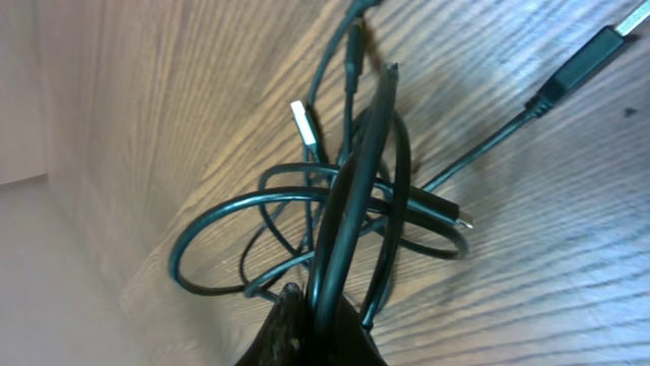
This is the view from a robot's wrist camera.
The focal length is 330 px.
Q: Estimate how far from the lens pixel (215,63) is. Answer in cm. Answer in JSON.
A: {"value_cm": 25.8}
Q: Depth reading at pixel (318,59), in cm? Answer in JSON.
A: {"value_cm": 19.7}
Q: Would you say pixel (431,23) is behind pixel (356,130), depth-wise, from the camera's view? Answer in JSON.
A: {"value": false}
